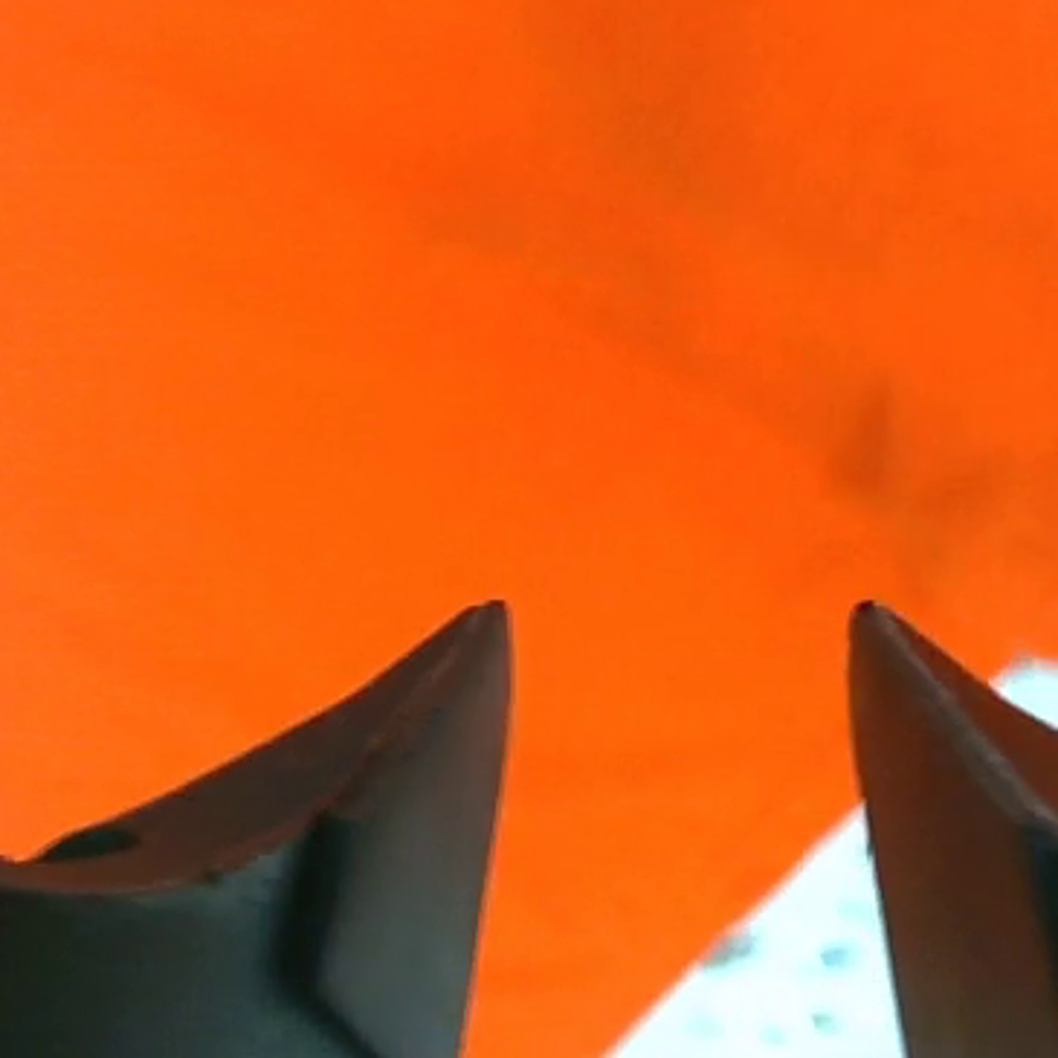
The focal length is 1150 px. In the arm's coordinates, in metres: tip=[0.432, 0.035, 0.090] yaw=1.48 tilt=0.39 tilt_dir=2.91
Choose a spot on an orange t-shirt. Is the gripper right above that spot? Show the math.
Orange t-shirt: pixel (320, 213)
Where the gripper would land: (658, 394)
Gap right in the picture ≈ -0.058 m
Gap up in the picture ≈ 0.037 m
Picture right, in the arm's axes = (cos(yaw), sin(yaw)) = (cos(1.48), sin(1.48)) = (0.091, 0.996)
Picture up, in the arm's axes = (-sin(yaw), cos(yaw)) = (-0.996, 0.091)
Move = gap right · picture right + gap up · picture up = -0.058 · (0.091, 0.996) + 0.037 · (-0.996, 0.091) = (-0.042, -0.054) m
Target = tip + move = (0.432, 0.035) + (-0.042, -0.054) = (0.390, -0.019) m
Length of the move = √((-0.042)² + (-0.054)²) = 0.068 m
Lined up (within 0.02 m)? 0.068 ≥ 0.02, so no
